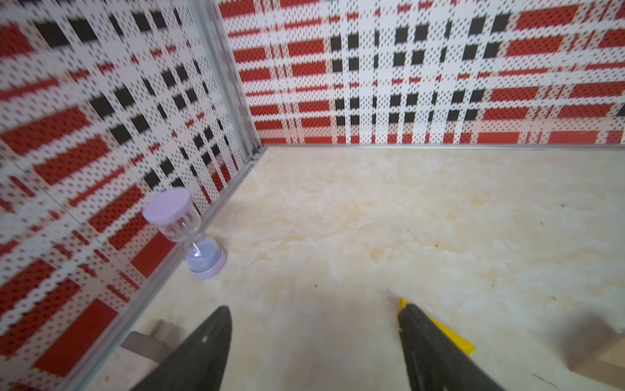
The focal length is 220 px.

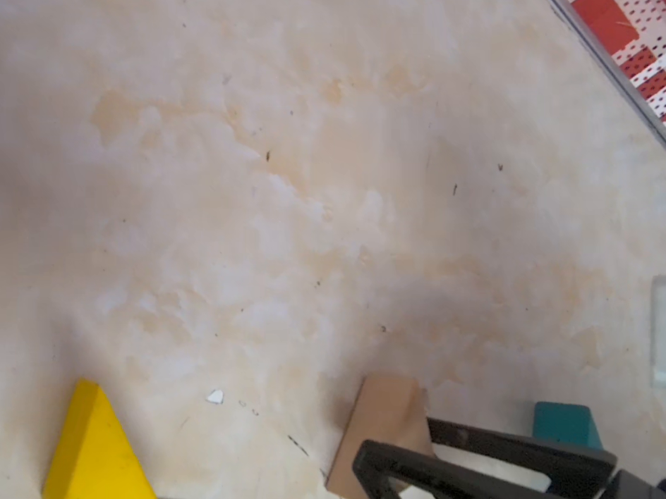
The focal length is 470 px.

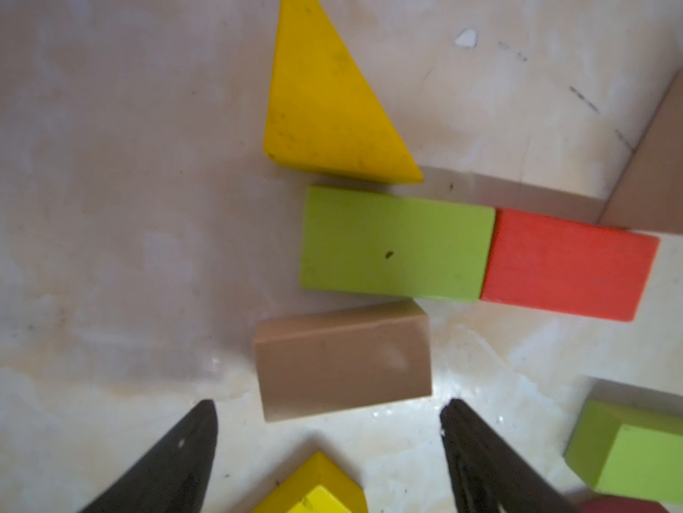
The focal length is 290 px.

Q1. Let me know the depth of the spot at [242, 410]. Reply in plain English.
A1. The camera's distance to the spot at [242, 410] comes out to 11.2 cm.

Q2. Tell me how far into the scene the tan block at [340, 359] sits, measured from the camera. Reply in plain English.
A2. The camera's distance to the tan block at [340, 359] comes out to 9.7 cm.

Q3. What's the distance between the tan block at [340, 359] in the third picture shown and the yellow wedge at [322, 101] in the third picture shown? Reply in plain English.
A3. The segment joining the tan block at [340, 359] in the third picture shown and the yellow wedge at [322, 101] in the third picture shown has a length of 7.3 cm.

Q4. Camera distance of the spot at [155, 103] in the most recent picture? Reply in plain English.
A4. The camera is separated from the spot at [155, 103] in the most recent picture by 8.9 cm.

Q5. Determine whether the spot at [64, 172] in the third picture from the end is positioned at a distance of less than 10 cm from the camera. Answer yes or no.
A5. no

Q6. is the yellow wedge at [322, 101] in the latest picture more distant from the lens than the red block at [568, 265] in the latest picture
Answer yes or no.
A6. no

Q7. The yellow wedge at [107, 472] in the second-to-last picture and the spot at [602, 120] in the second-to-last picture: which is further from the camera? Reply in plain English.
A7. Of the yellow wedge at [107, 472] in the second-to-last picture and the spot at [602, 120] in the second-to-last picture, the one with the larger depth is the spot at [602, 120] in the second-to-last picture.

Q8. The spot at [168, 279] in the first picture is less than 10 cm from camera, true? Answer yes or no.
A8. no

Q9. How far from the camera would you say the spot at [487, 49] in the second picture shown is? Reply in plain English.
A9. The distance from the camera to the spot at [487, 49] in the second picture shown is 34.4 cm.

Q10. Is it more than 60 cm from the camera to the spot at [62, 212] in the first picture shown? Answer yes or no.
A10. no

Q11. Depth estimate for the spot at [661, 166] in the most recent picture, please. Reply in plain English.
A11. From the lens, the spot at [661, 166] in the most recent picture is about 10.0 cm away.

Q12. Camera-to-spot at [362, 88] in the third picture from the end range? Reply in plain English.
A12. The depth of the spot at [362, 88] in the third picture from the end is 43.1 cm.

